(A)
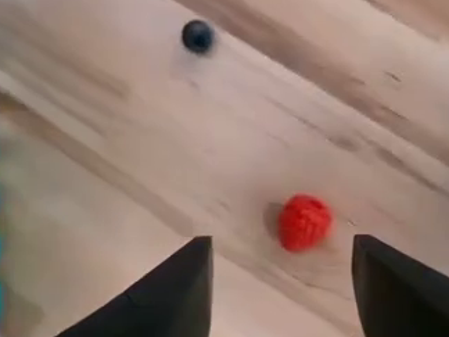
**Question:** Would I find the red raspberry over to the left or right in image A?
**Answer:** right

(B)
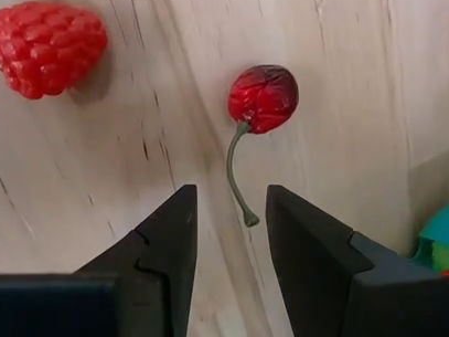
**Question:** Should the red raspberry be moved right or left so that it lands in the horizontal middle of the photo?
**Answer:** right

